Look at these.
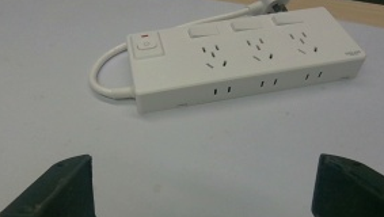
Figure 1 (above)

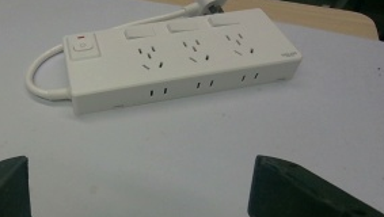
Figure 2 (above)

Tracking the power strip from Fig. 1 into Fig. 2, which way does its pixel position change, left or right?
Left
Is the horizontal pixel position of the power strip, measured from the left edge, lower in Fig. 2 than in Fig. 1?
Yes
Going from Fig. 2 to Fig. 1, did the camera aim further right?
No
